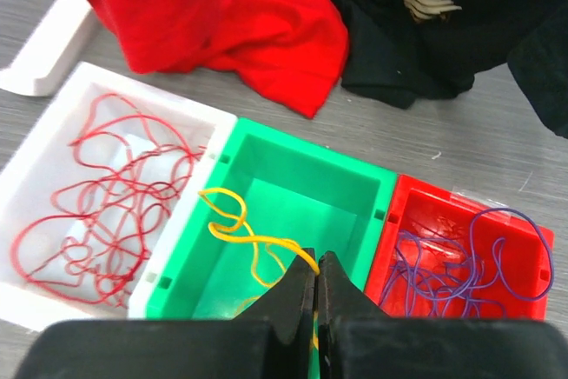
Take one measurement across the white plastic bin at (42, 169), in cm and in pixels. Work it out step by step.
Physical size ~ 18.3 cm
Opposite edges: (26, 326), (141, 83)
Size in the image = sqrt((141 - 26)**2 + (326 - 83)**2) = 269 px
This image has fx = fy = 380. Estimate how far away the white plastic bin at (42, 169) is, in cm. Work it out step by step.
Distance from the camera = focal length * physical size / size in the image = 380 * 18.3 / 269 = 25.9 cm
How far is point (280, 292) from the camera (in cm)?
9.9
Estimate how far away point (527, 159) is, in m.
0.376
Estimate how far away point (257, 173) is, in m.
0.322
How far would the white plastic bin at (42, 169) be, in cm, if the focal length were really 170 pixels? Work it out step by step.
Distance from the camera = focal length * physical size / size in the image = 170 * 18.3 / 269 = 11.6 cm
